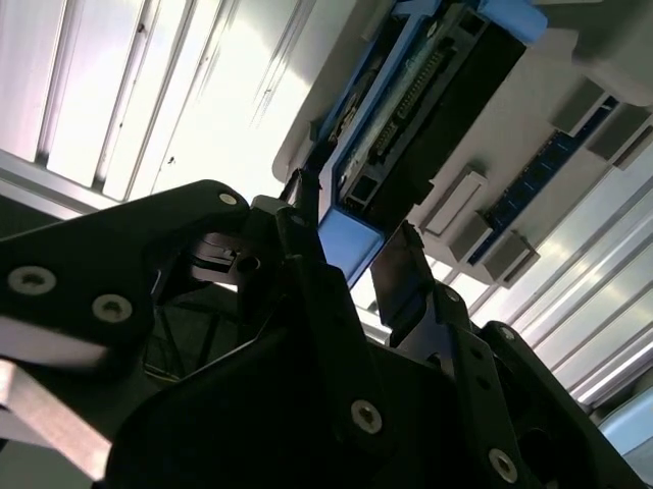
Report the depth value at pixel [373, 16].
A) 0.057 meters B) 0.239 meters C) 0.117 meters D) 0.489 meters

B)

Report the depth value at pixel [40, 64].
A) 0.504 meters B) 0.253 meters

B)

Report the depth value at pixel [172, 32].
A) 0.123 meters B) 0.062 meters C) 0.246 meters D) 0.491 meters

C)

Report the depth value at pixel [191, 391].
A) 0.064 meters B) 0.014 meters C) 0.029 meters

A)

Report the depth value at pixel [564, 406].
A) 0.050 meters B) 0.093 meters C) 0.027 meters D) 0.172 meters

B)

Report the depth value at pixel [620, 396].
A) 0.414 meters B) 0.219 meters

A)

